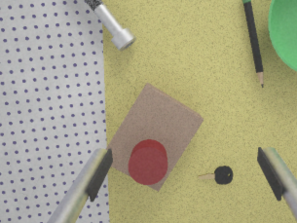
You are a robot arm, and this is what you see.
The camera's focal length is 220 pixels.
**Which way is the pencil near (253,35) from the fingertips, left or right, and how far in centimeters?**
8.5 centimetres to the right

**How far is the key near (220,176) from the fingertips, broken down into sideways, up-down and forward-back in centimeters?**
4.9 centimetres to the right, then 12.3 centimetres down, then 13.2 centimetres forward

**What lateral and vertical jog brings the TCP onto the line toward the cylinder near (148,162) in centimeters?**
3.6 centimetres to the left, then 6.3 centimetres down

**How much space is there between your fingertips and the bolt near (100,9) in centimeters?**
19.1 centimetres

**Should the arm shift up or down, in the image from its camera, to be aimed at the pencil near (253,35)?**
up

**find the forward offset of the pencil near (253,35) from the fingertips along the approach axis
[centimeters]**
16.9 centimetres

